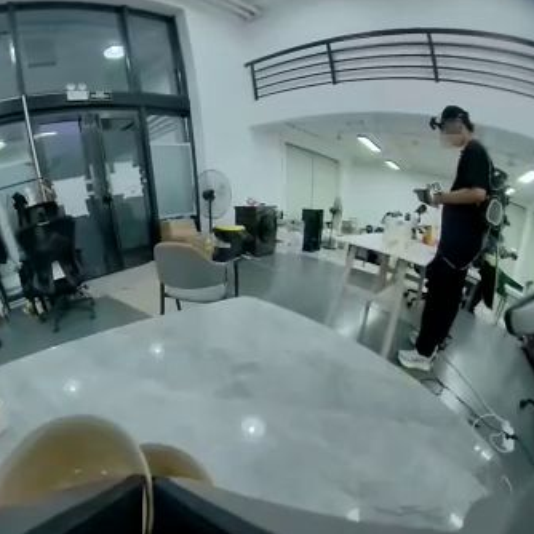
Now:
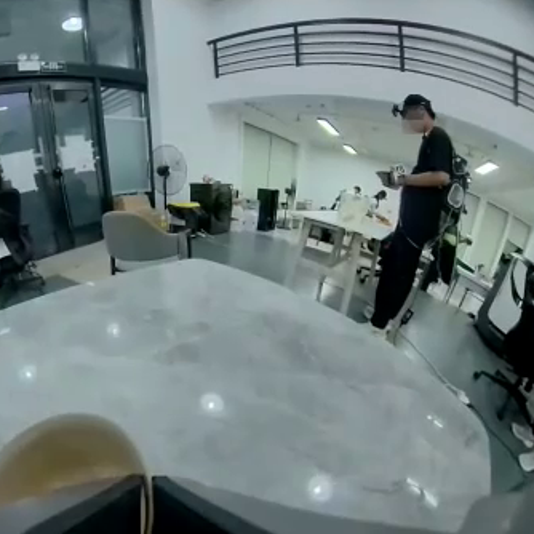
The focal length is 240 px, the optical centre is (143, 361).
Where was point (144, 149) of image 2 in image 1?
[189, 174]
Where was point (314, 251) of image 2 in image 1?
[360, 274]
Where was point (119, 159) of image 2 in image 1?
[165, 183]
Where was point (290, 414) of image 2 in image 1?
[322, 447]
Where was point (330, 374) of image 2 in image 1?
[360, 413]
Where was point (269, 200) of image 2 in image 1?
[314, 220]
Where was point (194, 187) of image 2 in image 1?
[238, 210]
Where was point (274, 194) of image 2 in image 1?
[318, 214]
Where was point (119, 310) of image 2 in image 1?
[180, 348]
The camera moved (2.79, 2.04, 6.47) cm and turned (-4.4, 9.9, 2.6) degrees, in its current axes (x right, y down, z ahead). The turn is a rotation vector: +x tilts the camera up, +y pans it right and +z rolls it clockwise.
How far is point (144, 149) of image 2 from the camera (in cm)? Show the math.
Same point in image 1: (189, 174)
Lens distortion: too large to triangulate
Estimated depth ~ 324.2 cm
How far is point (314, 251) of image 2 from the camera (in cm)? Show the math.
Same point in image 1: (360, 274)
Lens distortion: too large to triangulate
Estimated depth ~ 311.9 cm
